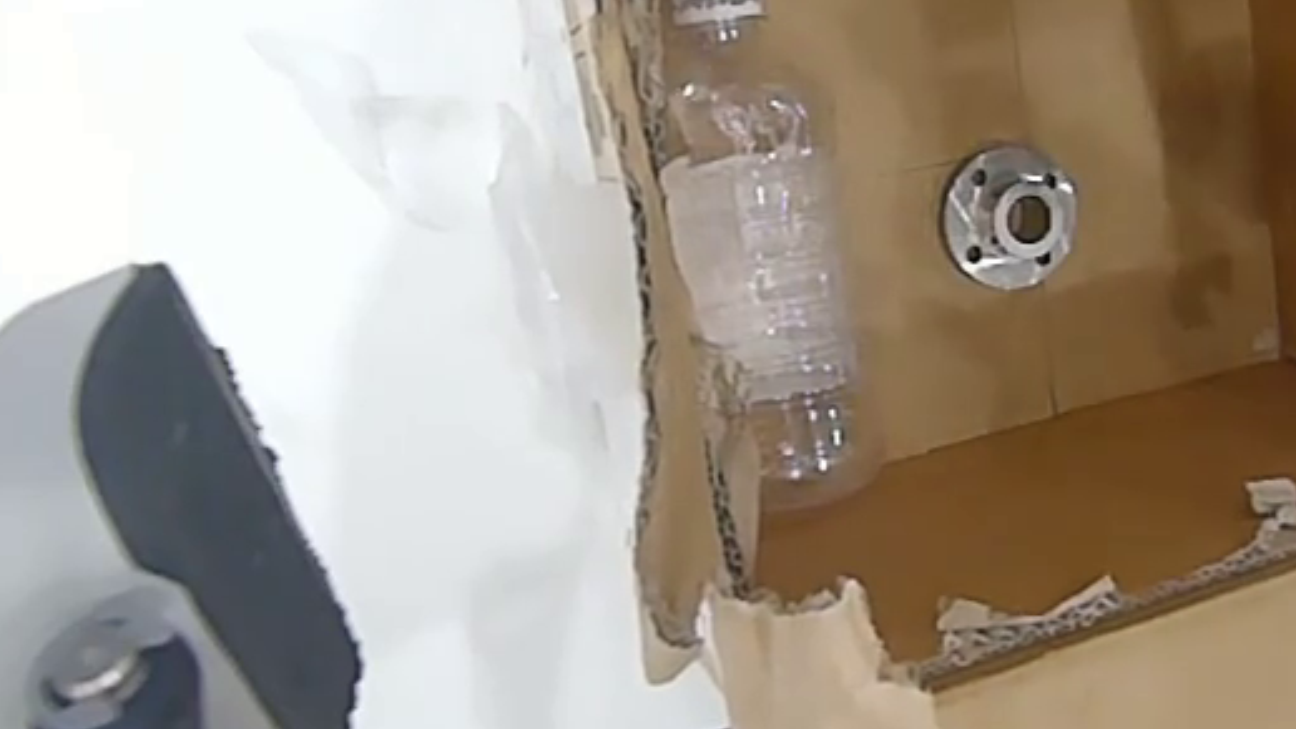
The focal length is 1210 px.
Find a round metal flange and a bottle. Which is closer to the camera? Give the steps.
Round metal flange: at (1005, 207), depth ≈ 46.8 cm
Bottle: at (749, 179), depth ≈ 39.7 cm
Depths: 39.7 < 46.8
Answer: bottle
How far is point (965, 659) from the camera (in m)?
0.32
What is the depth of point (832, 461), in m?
0.42
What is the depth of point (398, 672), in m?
0.42
